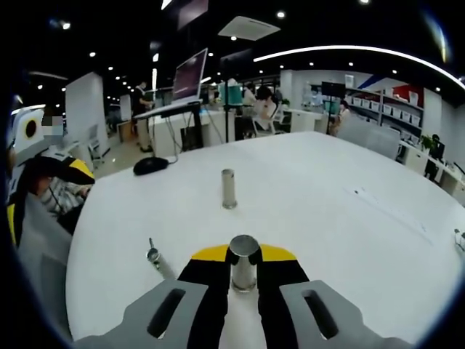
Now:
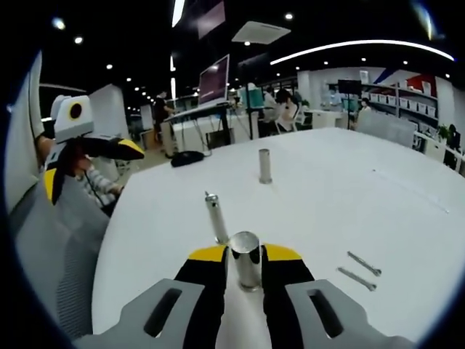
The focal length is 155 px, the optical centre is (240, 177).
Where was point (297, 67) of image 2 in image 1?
[281, 66]
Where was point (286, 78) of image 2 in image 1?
[269, 76]
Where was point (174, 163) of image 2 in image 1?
[136, 171]
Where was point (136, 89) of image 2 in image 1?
[117, 78]
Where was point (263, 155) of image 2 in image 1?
[226, 178]
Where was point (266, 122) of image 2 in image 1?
[244, 118]
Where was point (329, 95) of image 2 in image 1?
[311, 96]
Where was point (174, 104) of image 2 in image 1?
[154, 95]
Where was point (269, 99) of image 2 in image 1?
[249, 95]
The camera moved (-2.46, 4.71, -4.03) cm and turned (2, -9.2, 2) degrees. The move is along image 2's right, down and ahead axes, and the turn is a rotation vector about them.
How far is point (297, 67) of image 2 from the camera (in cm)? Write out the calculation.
Match in image 1: (281, 66)
Lens distortion: too large to triangulate
Depth by eye ~ 450.4 cm
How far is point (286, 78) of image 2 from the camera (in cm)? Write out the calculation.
Match in image 1: (269, 76)
Lens distortion: too large to triangulate
Depth by eye ~ 480.5 cm
